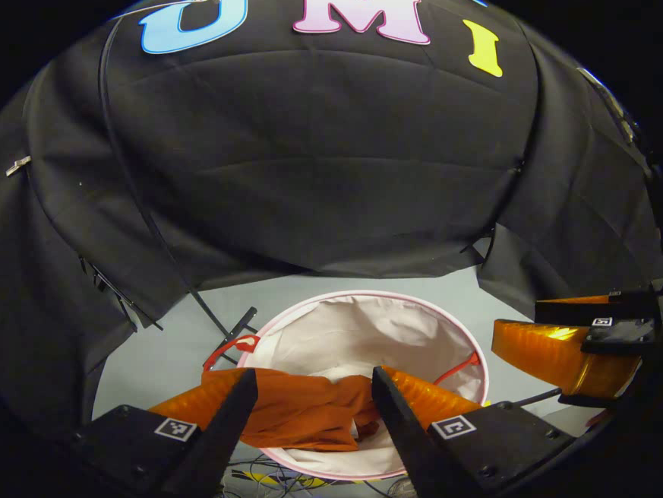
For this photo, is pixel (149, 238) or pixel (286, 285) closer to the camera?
pixel (149, 238)

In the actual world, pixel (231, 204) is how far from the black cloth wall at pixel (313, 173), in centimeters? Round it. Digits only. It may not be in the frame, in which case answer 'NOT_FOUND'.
24

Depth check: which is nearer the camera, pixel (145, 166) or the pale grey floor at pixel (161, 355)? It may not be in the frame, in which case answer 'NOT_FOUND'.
pixel (145, 166)

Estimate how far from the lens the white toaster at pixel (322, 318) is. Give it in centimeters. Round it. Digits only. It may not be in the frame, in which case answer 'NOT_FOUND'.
NOT_FOUND

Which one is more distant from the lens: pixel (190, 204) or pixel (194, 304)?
pixel (194, 304)

